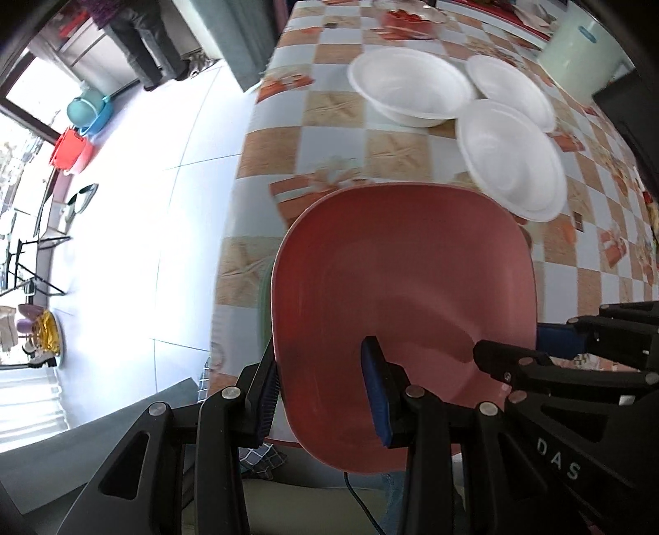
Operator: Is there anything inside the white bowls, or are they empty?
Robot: The white bowls are empty.
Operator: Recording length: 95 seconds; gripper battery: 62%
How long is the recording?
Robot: The recording is 95 seconds long.
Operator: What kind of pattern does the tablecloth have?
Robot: Checks with starfish and other motifs.
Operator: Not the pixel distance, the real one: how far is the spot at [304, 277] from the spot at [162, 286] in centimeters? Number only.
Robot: 95.5
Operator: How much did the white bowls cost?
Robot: Can't tell from the photo.
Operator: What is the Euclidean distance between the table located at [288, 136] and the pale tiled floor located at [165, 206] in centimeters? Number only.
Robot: 92.9
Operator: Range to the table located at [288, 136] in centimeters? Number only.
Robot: 23.3
